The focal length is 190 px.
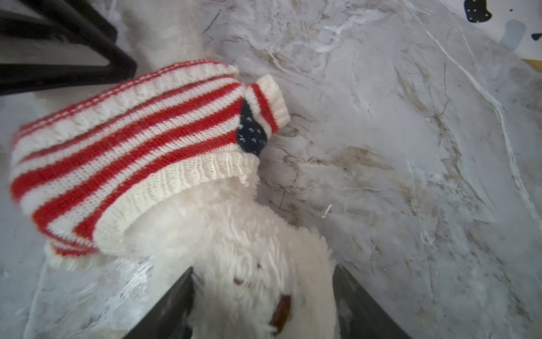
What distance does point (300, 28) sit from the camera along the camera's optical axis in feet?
0.910

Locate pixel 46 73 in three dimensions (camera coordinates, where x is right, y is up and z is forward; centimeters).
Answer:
(-11.9, 4.8, 10.4)

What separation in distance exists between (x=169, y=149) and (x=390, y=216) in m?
0.218

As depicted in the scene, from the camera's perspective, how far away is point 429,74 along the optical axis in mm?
270

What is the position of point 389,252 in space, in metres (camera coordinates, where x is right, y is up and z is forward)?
(0.123, -0.080, 0.191)

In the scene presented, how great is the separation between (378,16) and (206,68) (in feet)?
1.033

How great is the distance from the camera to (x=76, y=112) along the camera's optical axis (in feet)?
0.361

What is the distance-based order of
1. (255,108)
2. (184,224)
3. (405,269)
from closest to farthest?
(184,224), (255,108), (405,269)

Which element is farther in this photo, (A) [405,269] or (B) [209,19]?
(B) [209,19]

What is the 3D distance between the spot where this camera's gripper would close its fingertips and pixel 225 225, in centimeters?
3.0

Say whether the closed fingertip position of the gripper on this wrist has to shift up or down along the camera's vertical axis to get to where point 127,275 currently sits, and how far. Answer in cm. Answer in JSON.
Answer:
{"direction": "down", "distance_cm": 3.8}

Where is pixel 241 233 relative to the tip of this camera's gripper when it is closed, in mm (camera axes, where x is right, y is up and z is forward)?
(-12, 19, 2)

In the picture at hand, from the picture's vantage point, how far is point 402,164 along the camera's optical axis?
0.731 ft

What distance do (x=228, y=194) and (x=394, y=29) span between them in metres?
0.355

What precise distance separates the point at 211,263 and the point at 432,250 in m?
0.225

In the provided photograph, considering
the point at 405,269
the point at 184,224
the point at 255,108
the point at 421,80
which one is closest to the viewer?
the point at 184,224

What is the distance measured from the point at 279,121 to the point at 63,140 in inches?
5.35

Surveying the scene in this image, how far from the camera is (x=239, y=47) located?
258 mm

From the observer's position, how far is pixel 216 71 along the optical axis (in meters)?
0.139

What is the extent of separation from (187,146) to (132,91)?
4.6 centimetres

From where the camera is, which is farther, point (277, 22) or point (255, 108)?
point (277, 22)

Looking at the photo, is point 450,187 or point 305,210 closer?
point 305,210

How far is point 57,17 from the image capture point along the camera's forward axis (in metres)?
0.092

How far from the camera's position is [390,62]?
0.271m

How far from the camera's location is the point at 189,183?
0.363 feet

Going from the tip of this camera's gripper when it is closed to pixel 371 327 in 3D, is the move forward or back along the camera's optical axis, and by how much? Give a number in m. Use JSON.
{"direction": "back", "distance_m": 0.032}

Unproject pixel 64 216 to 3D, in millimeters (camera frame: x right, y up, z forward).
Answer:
(-113, -26, 107)
